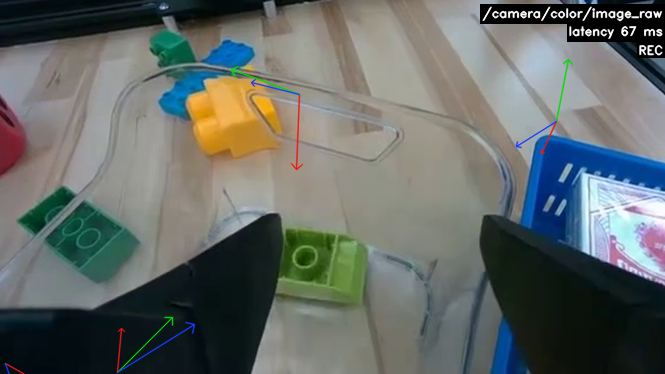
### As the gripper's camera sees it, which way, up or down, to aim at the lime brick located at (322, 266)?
Down.

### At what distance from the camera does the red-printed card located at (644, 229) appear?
0.165 meters.

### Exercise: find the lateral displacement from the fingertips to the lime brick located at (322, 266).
Left 0.026 meters.

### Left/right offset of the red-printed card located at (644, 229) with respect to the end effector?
Right 0.119 meters.

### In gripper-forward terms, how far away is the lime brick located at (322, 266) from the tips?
0.072 meters.

